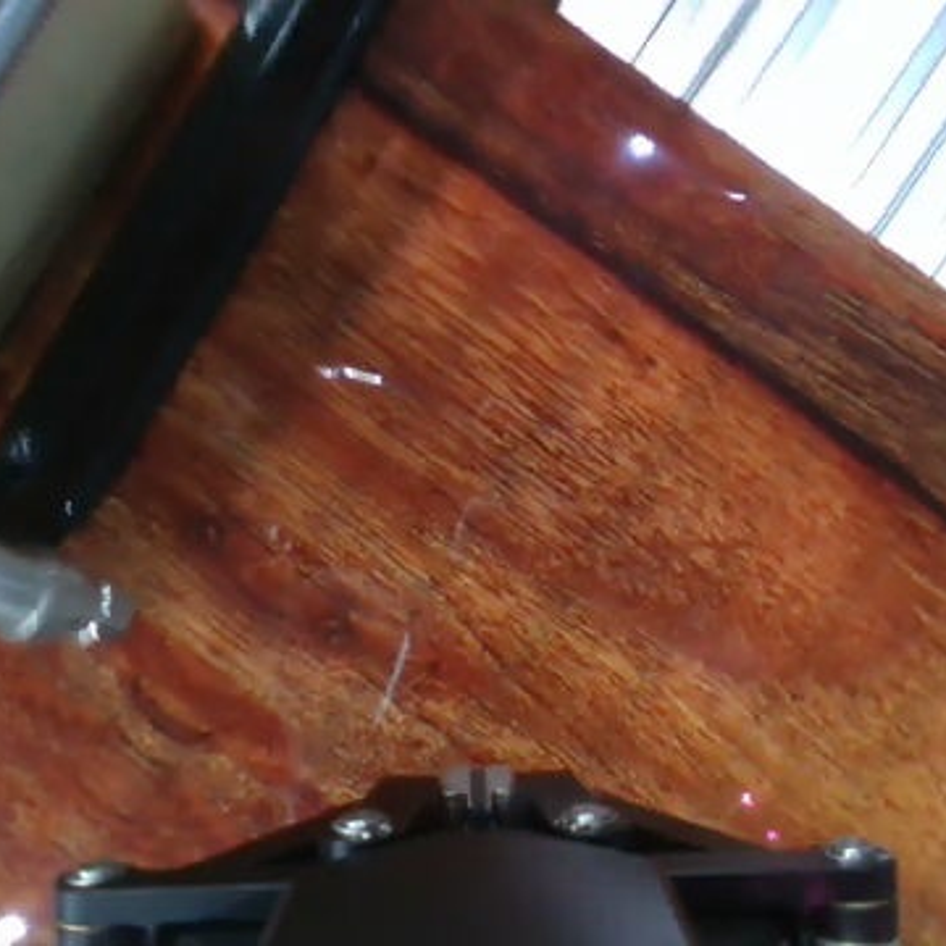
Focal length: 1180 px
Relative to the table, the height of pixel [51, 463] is 0.04 m.
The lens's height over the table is 0.41 m.
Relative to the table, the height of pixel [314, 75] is 0.03 m.
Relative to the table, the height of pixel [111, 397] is 0.03 m.
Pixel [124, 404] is 0.02 m above the table.
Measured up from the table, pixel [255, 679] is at 0.00 m.
